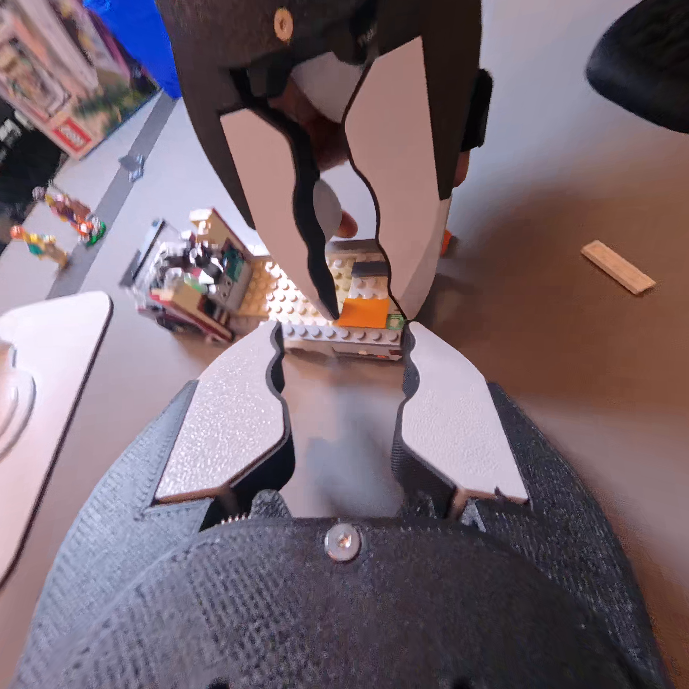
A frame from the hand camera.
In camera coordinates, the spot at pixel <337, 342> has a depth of 0.148 meters.
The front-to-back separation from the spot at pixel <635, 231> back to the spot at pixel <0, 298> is 0.177 meters.
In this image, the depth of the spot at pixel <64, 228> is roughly 0.348 meters.
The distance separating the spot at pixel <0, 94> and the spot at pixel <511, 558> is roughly 0.624 meters.
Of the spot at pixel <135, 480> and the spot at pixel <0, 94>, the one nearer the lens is the spot at pixel <135, 480>.
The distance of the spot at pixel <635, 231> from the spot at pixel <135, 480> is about 0.229 meters.
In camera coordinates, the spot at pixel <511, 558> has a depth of 0.048 meters.
